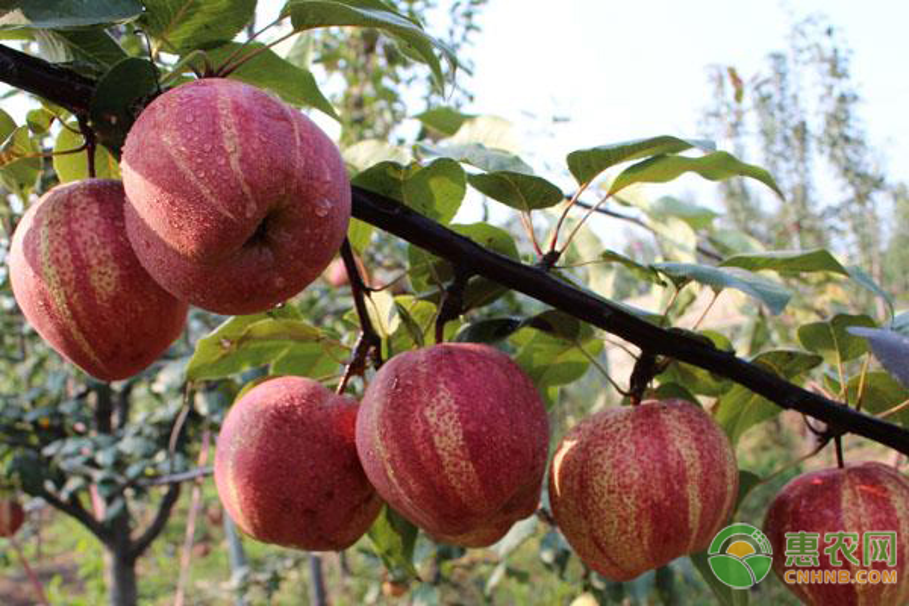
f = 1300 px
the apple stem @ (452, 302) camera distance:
56.9cm.
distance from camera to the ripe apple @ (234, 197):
44.0cm.
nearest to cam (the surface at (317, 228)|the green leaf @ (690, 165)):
The surface at (317, 228).
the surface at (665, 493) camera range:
55.0cm.
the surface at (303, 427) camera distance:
55.6cm.
